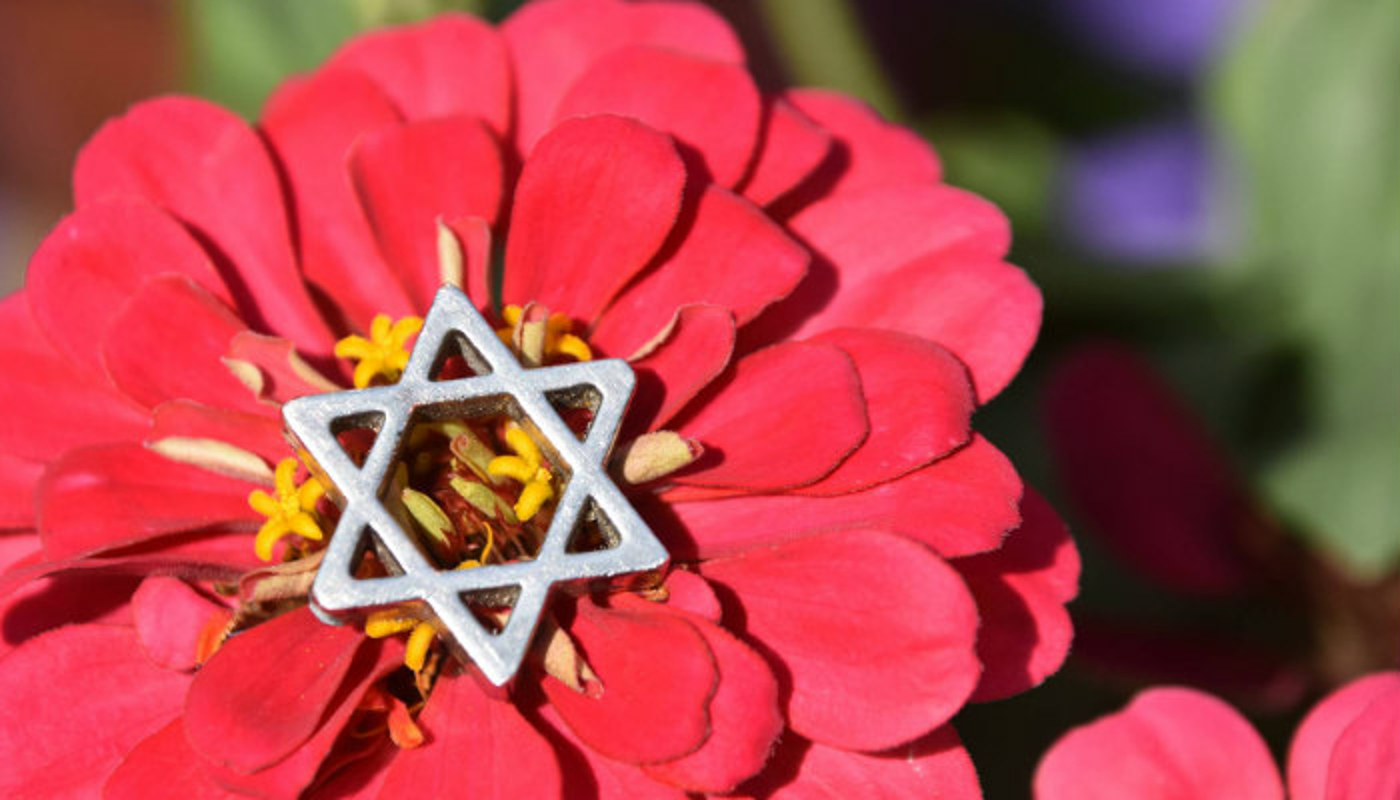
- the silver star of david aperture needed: 0.02 m
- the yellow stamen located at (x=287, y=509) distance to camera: 0.15 m
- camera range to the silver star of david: 0.15 m
